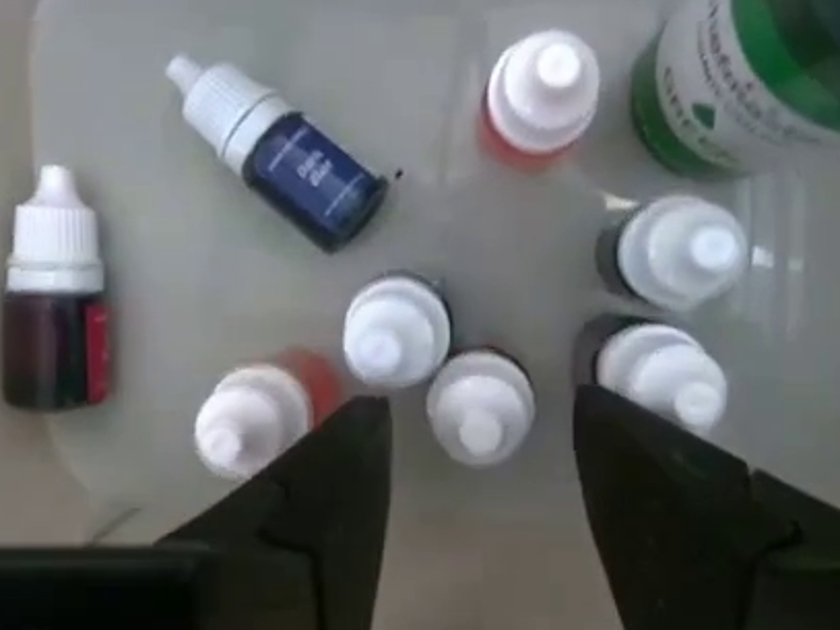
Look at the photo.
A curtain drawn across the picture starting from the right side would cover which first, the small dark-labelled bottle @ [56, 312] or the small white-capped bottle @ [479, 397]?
the small white-capped bottle
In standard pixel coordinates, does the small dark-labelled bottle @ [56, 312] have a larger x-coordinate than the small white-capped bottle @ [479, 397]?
no
